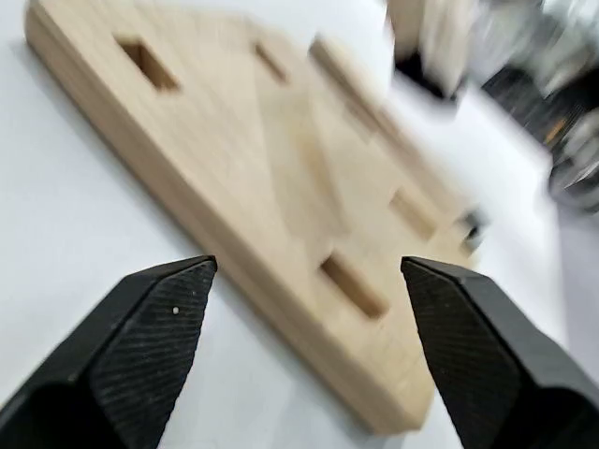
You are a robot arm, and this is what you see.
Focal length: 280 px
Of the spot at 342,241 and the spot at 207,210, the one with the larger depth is the spot at 342,241.
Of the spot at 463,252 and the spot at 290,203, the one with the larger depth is the spot at 463,252.
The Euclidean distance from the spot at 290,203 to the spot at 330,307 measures 51 millimeters.
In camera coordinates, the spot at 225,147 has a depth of 129 millimeters.
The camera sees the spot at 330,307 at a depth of 116 millimeters.
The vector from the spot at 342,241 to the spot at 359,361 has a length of 54 millimeters.
